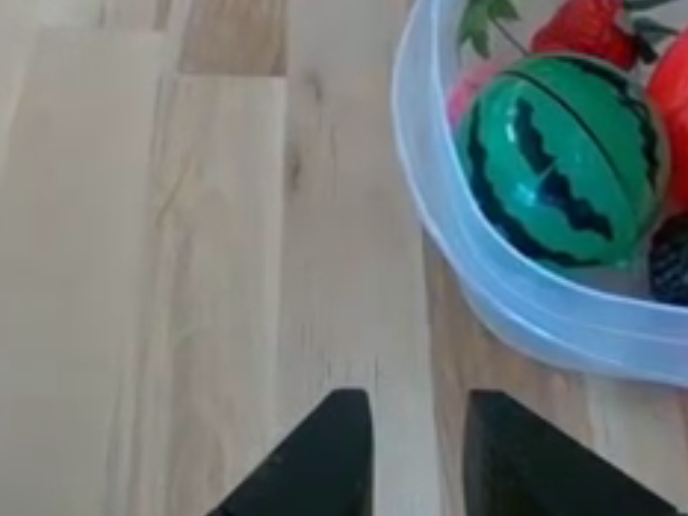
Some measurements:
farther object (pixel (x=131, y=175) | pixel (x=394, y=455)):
Pixel (x=131, y=175).
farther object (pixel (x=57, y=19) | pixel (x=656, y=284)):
Pixel (x=57, y=19).
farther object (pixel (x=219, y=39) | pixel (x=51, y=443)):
Pixel (x=219, y=39).
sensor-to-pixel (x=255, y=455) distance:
255 millimetres.
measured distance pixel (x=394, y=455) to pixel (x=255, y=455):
37 millimetres.
